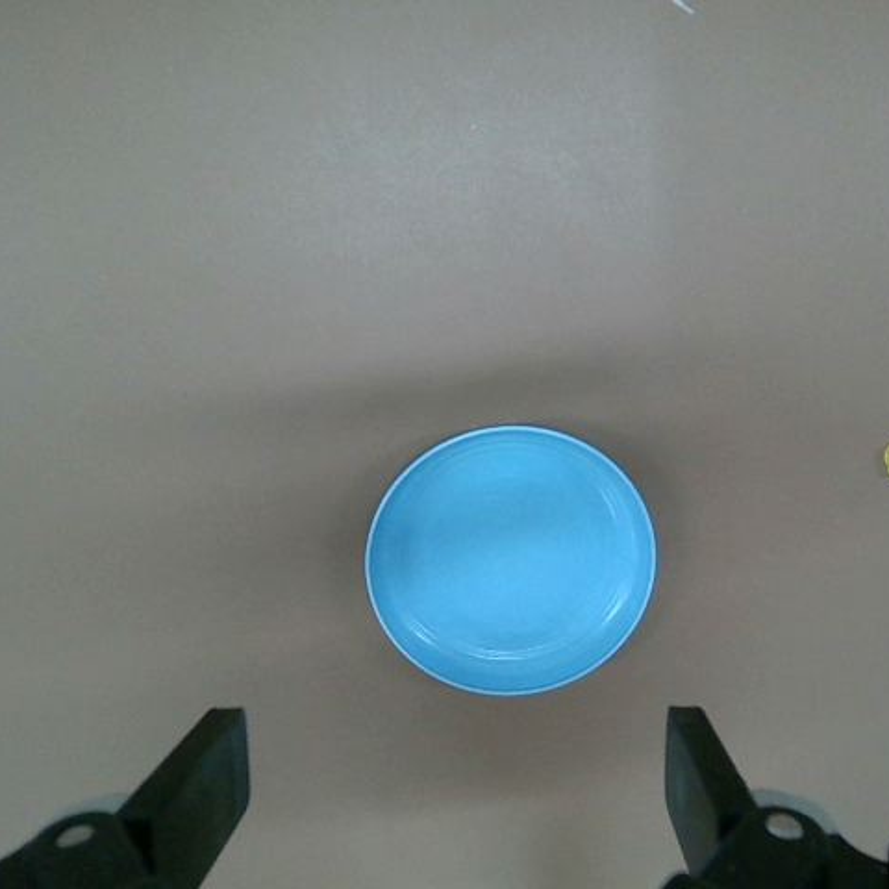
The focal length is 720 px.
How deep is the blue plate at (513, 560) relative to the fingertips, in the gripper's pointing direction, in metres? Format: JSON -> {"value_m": 0.345}
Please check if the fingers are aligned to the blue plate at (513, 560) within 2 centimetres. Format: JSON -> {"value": false}
